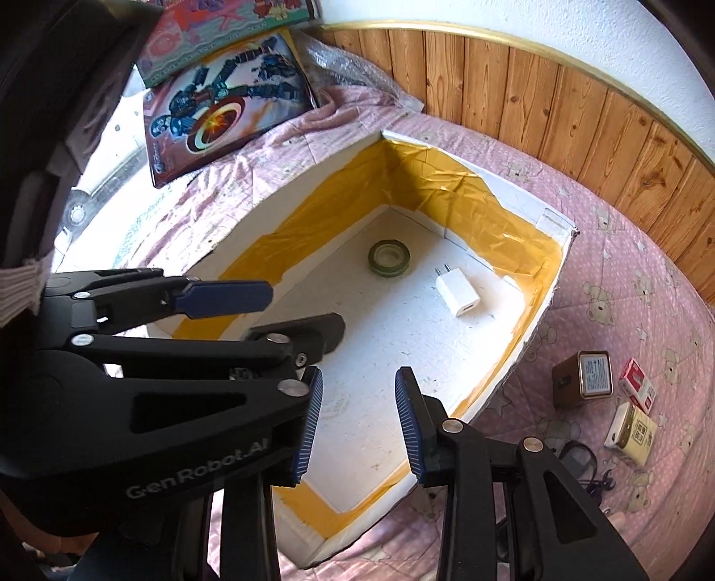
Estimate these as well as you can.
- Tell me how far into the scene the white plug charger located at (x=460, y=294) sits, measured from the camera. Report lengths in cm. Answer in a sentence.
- The white plug charger located at (x=460, y=294) has a depth from the camera of 26.2cm.
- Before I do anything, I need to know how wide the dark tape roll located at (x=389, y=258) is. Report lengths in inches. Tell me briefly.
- The dark tape roll located at (x=389, y=258) measures 1.9in across.
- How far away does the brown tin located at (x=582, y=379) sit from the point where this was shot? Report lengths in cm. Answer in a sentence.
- The brown tin located at (x=582, y=379) appears at a camera distance of 17.6cm.
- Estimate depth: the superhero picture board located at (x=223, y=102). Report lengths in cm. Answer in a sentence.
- In camera coordinates, the superhero picture board located at (x=223, y=102) has a depth of 45.8cm.
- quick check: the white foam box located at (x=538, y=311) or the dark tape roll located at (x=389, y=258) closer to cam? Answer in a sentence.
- Of the white foam box located at (x=538, y=311) and the dark tape roll located at (x=389, y=258), the lower depth value goes to the white foam box.
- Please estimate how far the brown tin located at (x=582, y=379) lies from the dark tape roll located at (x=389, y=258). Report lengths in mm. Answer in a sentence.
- A straight line from the brown tin located at (x=582, y=379) to the dark tape roll located at (x=389, y=258) would be 243mm long.
